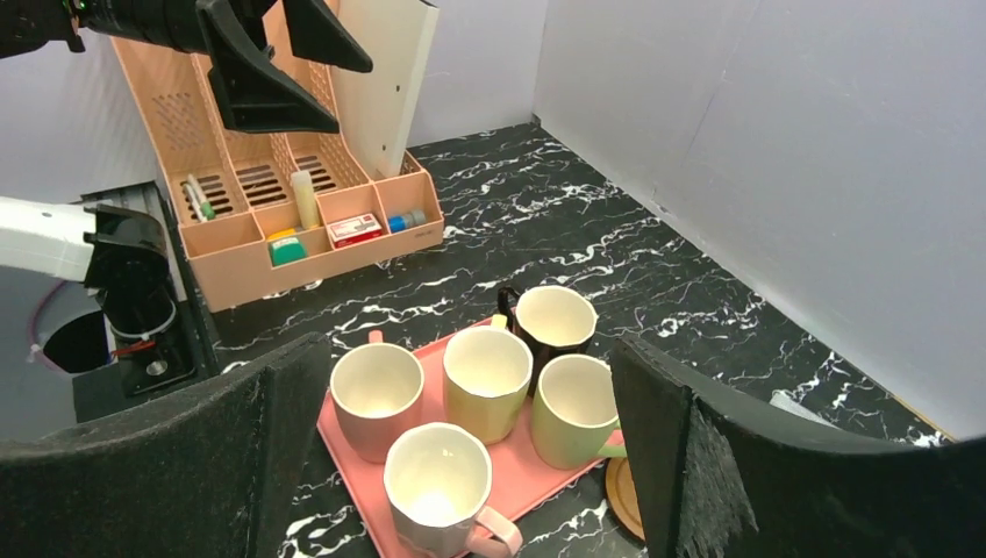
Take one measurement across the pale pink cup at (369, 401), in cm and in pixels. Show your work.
Physical size ≈ 9.2 cm
Edges: (342, 431), (414, 355)
Size in pixels = sqrt((414 - 342)^2 + (431 - 355)^2) = 105 px
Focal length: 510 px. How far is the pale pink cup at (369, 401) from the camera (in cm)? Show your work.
Depth = focal length * physical size / size in pixels = 510 * 9.2 / 105 = 44.7 cm
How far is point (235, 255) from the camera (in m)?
0.587
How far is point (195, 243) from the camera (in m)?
0.599
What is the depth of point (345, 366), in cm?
46.1
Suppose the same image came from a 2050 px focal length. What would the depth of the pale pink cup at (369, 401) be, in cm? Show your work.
Depth = focal length * physical size / size in pixels = 2050 * 9.2 / 105 = 179.6 cm
